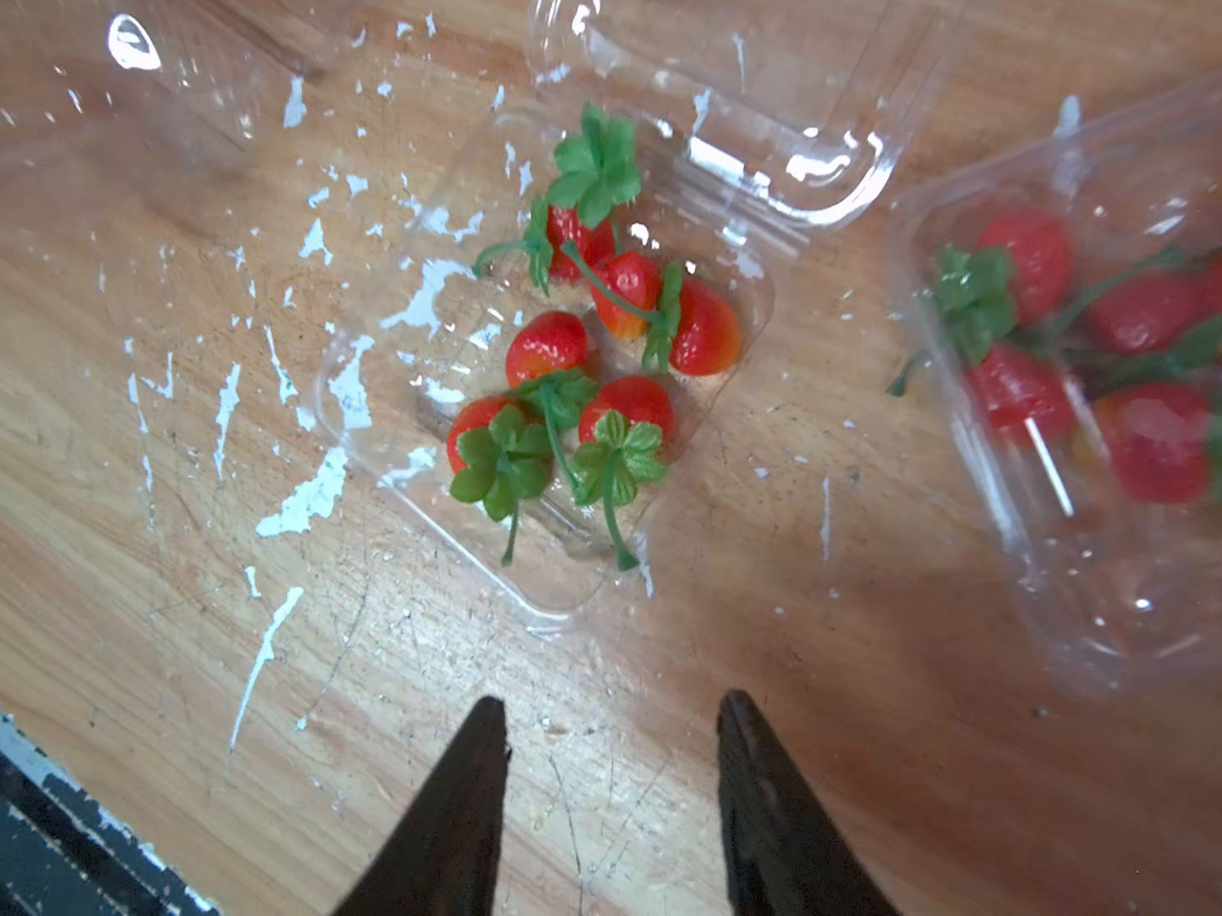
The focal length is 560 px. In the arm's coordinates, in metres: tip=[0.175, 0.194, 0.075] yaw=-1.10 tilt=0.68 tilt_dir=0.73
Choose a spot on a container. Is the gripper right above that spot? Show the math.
Container: at (1152, 587)
Spot straight below the gripper: (663, 648)
Error right in the image: about 0.121 m
Error up in the image: about 0.019 m
Image right, in the arm's axes = (cos(yaw), sin(yaw)) = (cos(-1.10), sin(-1.10)) = (0.454, -0.891)
Image up, in the arm's axes = (-sin(yaw), cos(yaw)) = (0.891, 0.454)
Move = error right * image right + error up * image up = 0.121 * (0.454, -0.891) + 0.019 * (0.891, 0.454) = (0.072, -0.099) m
Goal = tip + move = (0.175, 0.194) + (0.072, -0.099) = (0.247, 0.095) m
Distance to move = sqrt(0.072^2 + (-0.099)^2) = 0.122 m
Lined up (within 0.02 m)? 0.122 >= 0.02, so no
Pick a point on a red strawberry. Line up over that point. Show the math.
Red strawberry: at (552, 340)
Spot straight below the gripper: (663, 648)
Error right in the image: about -0.030 m
Error up in the image: about 0.079 m
Image right, in the arm's axes = (cos(yaw), sin(yaw)) = (cos(-1.10), sin(-1.10)) = (0.454, -0.891)
Image up, in the arm's axes = (-sin(yaw), cos(yaw)) = (0.891, 0.454)
Move = error right * image right + error up * image up = -0.030 * (0.454, -0.891) + 0.079 * (0.891, 0.454) = (0.057, 0.063) m
Goal = tip + move = (0.175, 0.194) + (0.057, 0.063) = (0.232, 0.257) m
Distance to move = sqrt(0.057^2 + 0.063^2) = 0.085 m
Lined up before moving (within 0.02 m)? 0.085 >= 0.02, so no
